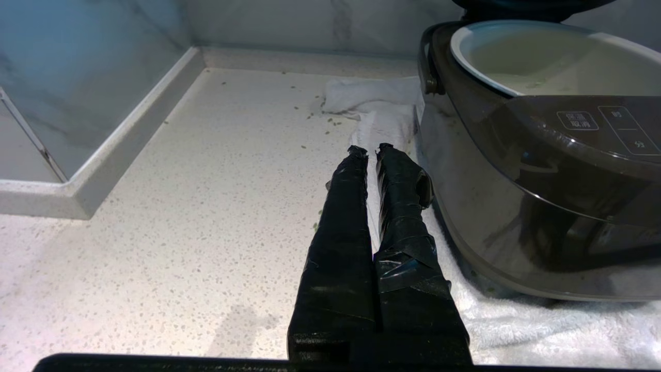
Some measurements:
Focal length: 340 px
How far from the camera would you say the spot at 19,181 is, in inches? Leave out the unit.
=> 14.5
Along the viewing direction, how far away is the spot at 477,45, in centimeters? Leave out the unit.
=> 42.5
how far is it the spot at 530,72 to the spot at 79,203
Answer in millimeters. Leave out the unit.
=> 581
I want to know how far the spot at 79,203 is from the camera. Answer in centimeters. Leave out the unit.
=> 36.9
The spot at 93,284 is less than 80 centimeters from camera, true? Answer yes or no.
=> yes
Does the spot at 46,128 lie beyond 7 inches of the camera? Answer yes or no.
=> yes
